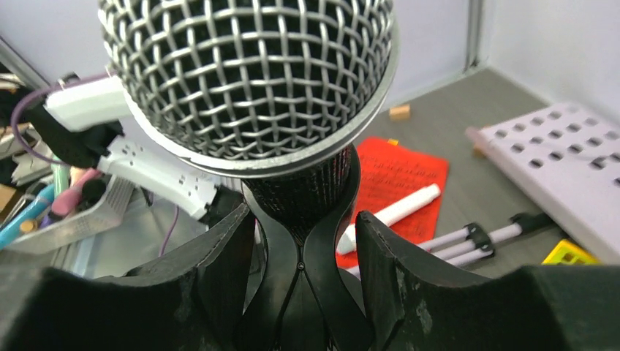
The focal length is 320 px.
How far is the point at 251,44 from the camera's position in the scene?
0.059m

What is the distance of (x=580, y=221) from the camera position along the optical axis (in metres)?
0.442

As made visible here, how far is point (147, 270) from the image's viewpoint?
73 millimetres

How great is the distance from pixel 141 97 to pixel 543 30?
2.849 feet

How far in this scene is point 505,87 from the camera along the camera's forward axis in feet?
2.585

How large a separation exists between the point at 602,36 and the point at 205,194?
0.780 metres

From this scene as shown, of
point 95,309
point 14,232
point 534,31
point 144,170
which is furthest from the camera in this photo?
point 14,232

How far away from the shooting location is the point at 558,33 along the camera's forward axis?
64.9cm

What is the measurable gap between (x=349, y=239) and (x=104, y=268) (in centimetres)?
59.8

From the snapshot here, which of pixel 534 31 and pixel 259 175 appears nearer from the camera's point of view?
pixel 259 175

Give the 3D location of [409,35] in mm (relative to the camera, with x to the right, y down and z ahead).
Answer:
(258, -371, 827)

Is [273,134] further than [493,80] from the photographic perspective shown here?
No

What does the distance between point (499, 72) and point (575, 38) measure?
0.216 metres

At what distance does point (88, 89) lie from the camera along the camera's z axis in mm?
423

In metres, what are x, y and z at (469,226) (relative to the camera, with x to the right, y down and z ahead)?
(0.261, 0.082, 0.519)

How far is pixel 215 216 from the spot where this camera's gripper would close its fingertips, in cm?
47.9

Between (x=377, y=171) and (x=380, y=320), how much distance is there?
24.91 inches

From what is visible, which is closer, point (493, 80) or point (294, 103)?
point (294, 103)

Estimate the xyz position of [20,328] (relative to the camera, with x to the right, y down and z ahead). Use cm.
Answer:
(-2.9, 1.5, 3.1)

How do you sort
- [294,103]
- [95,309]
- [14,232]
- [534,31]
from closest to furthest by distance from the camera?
[95,309] → [294,103] → [534,31] → [14,232]

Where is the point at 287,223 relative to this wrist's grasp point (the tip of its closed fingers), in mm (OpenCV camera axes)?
(-7, 2, -21)

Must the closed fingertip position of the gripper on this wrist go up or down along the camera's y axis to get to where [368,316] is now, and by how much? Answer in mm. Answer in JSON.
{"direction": "down", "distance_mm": 31}

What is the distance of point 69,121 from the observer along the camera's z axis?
45.0 cm

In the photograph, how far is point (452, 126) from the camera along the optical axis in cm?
75.5

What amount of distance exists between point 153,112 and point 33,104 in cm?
51.2

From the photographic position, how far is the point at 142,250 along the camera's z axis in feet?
2.481

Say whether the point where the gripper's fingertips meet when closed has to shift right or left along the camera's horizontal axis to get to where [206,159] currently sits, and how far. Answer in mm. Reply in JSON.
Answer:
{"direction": "left", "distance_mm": 22}
